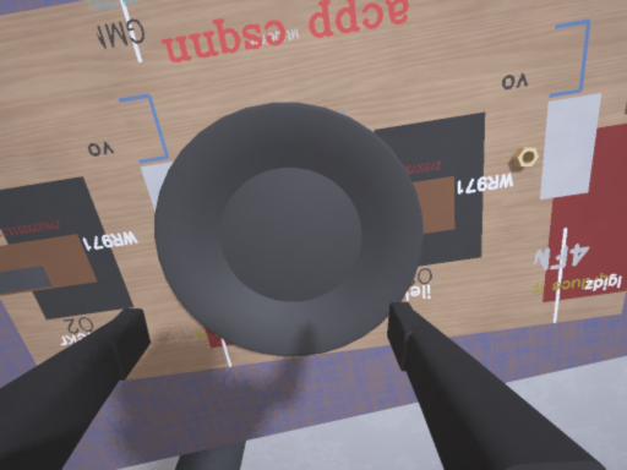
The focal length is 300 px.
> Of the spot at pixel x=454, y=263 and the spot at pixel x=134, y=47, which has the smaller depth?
The spot at pixel x=134, y=47.
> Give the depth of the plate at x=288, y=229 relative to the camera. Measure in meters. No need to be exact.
About 0.23m.
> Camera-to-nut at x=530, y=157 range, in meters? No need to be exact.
About 0.22m.
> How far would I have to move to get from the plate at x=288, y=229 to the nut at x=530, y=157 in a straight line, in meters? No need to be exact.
About 0.19m.
